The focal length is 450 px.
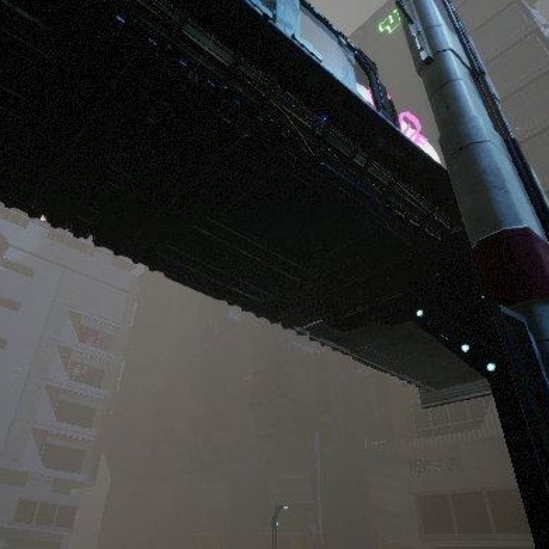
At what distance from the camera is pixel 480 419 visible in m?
36.1

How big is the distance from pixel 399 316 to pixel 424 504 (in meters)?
33.4

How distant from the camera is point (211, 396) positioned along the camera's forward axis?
55767mm

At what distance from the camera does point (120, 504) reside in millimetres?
67928

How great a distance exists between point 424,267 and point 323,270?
1.89 m

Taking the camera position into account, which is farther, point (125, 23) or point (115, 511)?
point (115, 511)

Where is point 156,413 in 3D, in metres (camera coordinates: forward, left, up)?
(63.17, 16.75, -19.25)

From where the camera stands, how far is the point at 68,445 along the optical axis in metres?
63.3

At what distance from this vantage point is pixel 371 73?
9.25 metres

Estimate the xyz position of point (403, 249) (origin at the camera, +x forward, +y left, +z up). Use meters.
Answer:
(8.57, -2.33, 0.50)

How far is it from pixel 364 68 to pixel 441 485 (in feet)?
113

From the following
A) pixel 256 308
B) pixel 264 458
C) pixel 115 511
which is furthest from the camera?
pixel 115 511

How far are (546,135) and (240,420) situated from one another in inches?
1676

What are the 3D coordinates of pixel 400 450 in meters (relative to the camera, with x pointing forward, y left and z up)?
(38.50, -9.82, -13.81)

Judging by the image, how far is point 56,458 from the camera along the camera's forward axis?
203ft

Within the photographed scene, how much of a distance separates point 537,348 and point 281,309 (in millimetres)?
5771

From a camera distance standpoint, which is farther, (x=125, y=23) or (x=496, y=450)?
(x=496, y=450)

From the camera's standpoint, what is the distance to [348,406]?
46.9 meters

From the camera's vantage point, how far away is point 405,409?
43.6m

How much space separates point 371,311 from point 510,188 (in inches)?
128

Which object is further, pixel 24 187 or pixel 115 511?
pixel 115 511

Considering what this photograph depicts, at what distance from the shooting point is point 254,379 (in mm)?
50879

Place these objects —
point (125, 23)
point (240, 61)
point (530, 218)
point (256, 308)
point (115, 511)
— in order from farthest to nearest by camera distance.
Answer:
1. point (115, 511)
2. point (256, 308)
3. point (530, 218)
4. point (240, 61)
5. point (125, 23)
